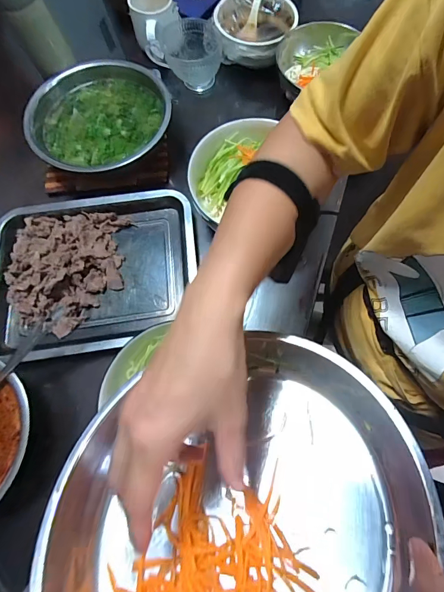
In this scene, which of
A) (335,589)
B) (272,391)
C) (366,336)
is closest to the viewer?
(335,589)

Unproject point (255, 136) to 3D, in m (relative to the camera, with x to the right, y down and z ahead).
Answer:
(0.054, -0.252, 0.527)

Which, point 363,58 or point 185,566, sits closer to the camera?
point 363,58

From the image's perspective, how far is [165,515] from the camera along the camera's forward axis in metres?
0.33

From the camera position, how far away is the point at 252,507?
30.9cm

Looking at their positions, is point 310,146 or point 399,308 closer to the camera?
point 310,146

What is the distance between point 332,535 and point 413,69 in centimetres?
34.4

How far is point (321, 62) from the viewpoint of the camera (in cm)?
57.6

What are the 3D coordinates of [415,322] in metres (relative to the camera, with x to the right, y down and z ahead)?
(0.197, 0.026, 0.337)

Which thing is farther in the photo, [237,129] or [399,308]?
[237,129]

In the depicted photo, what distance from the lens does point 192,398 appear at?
0.23m

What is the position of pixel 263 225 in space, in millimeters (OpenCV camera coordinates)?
(33, -55, 261)

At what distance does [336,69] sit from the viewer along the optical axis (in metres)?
0.25

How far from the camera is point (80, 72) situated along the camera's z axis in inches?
24.03

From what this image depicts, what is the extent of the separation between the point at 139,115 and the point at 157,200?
0.514ft

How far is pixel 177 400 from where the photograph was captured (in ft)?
0.74

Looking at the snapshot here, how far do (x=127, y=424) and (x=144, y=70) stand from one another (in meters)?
0.60

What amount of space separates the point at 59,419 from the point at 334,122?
0.58 m

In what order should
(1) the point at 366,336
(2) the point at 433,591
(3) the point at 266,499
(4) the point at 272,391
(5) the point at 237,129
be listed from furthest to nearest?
(5) the point at 237,129
(1) the point at 366,336
(4) the point at 272,391
(3) the point at 266,499
(2) the point at 433,591

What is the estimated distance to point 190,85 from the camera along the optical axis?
2.169 ft

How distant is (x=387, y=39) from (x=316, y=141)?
0.273 ft

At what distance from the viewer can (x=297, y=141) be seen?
26.6 centimetres

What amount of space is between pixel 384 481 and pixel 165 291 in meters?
0.38
